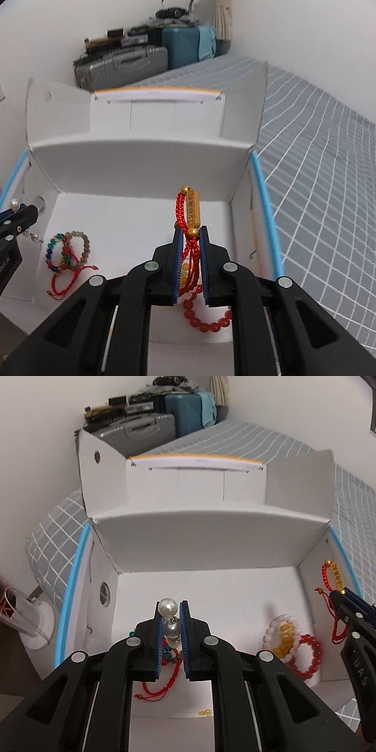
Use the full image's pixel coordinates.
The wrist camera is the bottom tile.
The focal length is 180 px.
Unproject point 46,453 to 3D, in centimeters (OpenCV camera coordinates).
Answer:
(-60.0, -49.2, 47.5)

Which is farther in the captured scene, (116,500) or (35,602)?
(35,602)

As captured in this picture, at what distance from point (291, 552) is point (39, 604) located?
1.137 metres

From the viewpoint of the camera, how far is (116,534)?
20.1 centimetres

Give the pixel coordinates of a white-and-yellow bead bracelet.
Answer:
(282, 636)

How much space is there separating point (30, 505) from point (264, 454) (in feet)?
3.598

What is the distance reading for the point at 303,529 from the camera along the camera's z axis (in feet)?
0.700

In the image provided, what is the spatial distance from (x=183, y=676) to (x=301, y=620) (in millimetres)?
206

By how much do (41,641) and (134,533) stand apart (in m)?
0.919

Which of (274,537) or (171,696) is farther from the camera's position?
(274,537)

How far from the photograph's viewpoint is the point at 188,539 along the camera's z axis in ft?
0.727

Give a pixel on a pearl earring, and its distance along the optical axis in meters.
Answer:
[168, 607], 0.106 meters

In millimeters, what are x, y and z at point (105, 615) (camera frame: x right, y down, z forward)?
(-106, 67, 206)

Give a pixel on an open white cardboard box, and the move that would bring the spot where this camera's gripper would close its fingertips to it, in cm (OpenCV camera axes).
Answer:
(201, 526), offset (2.9, -8.0, 7.5)

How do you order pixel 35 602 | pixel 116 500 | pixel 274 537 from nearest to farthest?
pixel 274 537
pixel 116 500
pixel 35 602

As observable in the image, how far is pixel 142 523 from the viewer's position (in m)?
0.191

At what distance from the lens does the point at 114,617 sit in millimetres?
235

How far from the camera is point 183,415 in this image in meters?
0.678

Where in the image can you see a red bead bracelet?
(307, 655)

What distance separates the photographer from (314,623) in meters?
0.235

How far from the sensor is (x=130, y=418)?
564 millimetres
